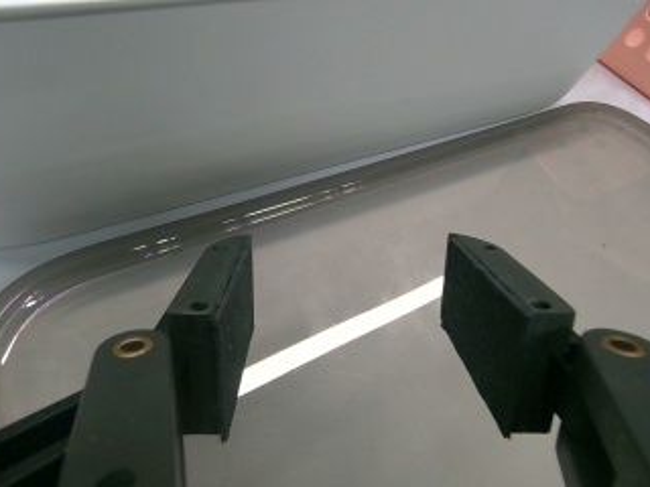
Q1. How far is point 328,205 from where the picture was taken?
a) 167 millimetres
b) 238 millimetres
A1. a

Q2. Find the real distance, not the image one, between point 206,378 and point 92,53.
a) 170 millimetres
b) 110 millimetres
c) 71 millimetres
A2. c

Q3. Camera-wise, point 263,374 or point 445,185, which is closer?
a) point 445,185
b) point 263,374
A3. b

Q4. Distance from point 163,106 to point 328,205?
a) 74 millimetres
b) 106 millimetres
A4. a

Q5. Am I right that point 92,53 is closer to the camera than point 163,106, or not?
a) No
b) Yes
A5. b

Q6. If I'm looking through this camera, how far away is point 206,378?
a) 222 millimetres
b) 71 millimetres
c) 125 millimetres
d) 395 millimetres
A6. b

